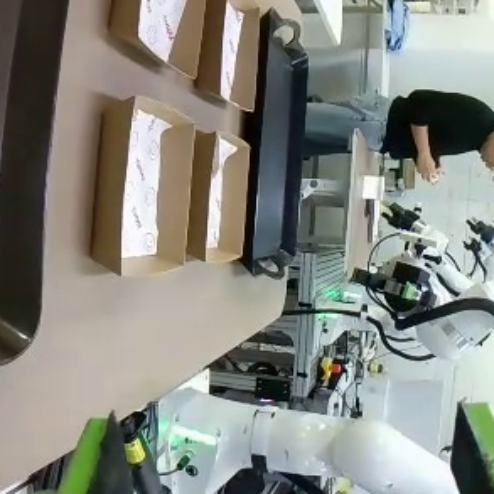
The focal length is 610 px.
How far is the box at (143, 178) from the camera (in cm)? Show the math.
Actual size ≈ 15.7 cm
Endpoints: (136, 276), (149, 99)
Apparent size = sqrt((149 - 136)^2 + (276 - 99)^2) = 177 px
Depth = focal length * actual size / apparent size = 610 * 15.7 / 177 = 54.1 cm
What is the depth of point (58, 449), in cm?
42.1
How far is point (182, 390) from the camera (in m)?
1.051
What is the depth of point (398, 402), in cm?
267.0
